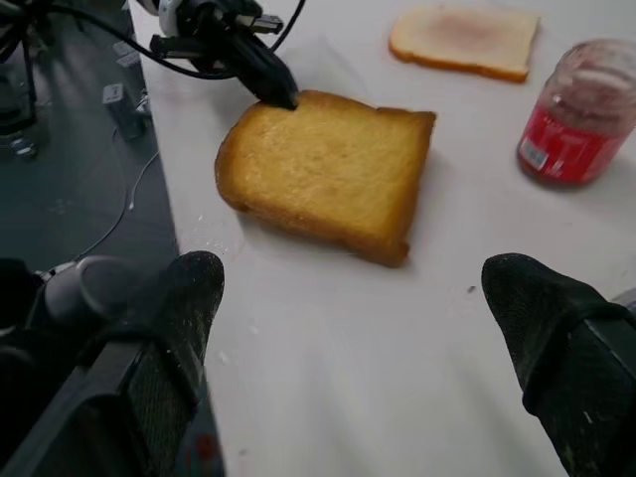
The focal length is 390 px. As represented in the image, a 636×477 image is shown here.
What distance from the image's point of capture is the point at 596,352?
0.062 meters

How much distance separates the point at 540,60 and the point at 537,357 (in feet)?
1.262

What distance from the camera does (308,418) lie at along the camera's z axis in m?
0.213

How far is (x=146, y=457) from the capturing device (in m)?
0.061

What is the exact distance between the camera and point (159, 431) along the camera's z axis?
64 mm

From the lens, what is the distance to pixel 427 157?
0.309m

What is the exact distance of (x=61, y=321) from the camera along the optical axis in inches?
13.57

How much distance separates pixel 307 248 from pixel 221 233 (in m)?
0.067

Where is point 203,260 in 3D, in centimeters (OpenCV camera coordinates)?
(-2.6, 0.6, 9.4)

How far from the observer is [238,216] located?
0.296 m

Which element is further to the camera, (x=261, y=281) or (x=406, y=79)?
(x=406, y=79)

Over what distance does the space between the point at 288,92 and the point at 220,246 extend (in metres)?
0.132

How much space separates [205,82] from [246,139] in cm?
13.6

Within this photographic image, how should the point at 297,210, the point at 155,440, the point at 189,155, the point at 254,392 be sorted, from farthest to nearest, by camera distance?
the point at 189,155, the point at 297,210, the point at 254,392, the point at 155,440

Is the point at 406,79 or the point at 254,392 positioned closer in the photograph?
the point at 254,392

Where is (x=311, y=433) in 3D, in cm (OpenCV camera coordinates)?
(-0.1, 10.5, 20.9)

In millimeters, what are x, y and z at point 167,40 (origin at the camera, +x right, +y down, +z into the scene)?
(-119, -161, 318)

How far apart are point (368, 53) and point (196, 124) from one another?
0.614ft

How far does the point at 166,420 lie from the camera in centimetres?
6.7

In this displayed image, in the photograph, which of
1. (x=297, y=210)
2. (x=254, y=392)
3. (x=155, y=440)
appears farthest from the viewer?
(x=297, y=210)

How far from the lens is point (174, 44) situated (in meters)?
0.318

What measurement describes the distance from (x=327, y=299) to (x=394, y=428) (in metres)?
0.082

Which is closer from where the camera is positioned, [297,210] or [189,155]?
[297,210]
